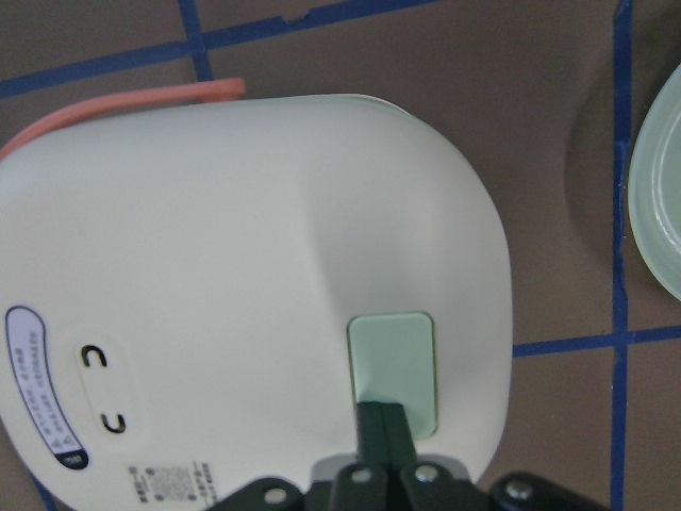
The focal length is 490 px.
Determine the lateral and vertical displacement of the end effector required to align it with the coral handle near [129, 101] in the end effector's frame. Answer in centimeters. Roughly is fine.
9 cm left; 11 cm up

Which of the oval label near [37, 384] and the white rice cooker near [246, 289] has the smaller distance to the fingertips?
the white rice cooker

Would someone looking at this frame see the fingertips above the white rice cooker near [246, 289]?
no

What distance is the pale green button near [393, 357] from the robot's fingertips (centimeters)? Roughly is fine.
about 3 cm

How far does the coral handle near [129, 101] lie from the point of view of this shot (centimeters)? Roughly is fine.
about 18 cm

